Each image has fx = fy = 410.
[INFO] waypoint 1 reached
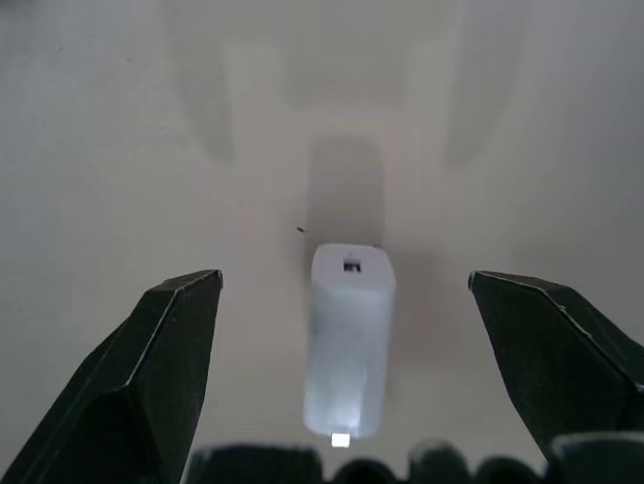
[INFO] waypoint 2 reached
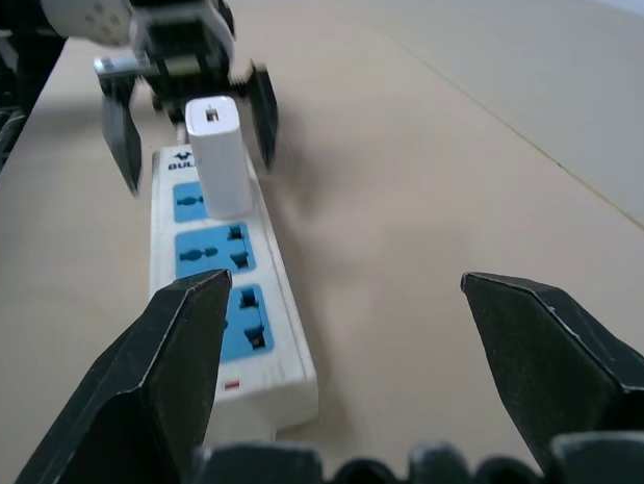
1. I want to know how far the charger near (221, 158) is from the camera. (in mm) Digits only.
177
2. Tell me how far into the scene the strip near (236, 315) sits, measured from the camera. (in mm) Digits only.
156
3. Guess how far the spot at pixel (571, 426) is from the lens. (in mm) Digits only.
67
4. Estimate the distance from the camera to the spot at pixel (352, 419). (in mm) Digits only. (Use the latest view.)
159
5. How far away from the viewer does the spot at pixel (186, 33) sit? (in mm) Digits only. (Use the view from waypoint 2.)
226
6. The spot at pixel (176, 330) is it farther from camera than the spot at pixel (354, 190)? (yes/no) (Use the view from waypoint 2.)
No.
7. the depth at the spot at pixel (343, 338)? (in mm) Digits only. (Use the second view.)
186
